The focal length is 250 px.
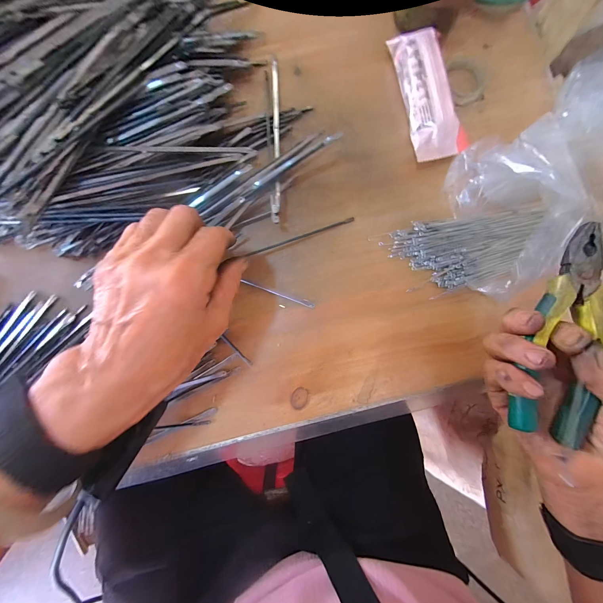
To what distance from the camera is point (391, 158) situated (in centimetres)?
26.3

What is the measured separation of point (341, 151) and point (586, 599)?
17.71 inches

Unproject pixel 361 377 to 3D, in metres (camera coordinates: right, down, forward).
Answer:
(0.058, 0.073, 0.245)

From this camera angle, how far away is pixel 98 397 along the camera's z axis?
5.45 inches

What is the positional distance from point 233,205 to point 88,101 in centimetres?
12.5

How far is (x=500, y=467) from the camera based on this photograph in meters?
0.323

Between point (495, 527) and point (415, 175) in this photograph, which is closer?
point (415, 175)

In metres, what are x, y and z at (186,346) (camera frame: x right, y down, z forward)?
(-0.069, 0.027, 0.153)

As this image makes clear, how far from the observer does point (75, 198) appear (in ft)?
0.701

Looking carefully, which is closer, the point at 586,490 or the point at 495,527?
the point at 586,490

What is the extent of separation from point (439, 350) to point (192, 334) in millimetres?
227

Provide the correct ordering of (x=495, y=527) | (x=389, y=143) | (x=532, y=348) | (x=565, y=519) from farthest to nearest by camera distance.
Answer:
1. (x=495, y=527)
2. (x=389, y=143)
3. (x=565, y=519)
4. (x=532, y=348)

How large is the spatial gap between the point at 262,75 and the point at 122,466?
1.233ft

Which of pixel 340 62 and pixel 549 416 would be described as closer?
pixel 549 416

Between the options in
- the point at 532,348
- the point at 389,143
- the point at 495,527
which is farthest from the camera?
the point at 495,527

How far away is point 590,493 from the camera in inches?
6.90

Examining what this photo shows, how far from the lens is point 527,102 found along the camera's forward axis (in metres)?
0.263

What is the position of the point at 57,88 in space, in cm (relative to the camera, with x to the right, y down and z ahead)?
(-18.6, -16.2, 19.3)

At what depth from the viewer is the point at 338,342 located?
0.247m

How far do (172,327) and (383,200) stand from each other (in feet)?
0.749

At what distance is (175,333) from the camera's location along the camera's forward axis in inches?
5.69

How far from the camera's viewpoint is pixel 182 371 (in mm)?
158

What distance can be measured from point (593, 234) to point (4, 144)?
1.434 ft
